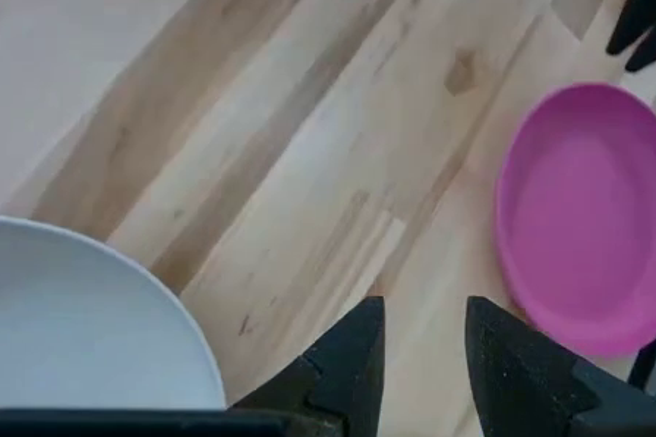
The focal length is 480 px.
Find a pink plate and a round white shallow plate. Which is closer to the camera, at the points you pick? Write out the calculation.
Pink plate: at (595, 195), depth ~ 36.8 cm
Round white shallow plate: at (54, 329), depth ~ 22.4 cm
Compare the depths: 22.4 < 36.8
Answer: round white shallow plate
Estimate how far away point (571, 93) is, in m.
0.334
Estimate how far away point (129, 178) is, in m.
0.241
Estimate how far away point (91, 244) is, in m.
0.210
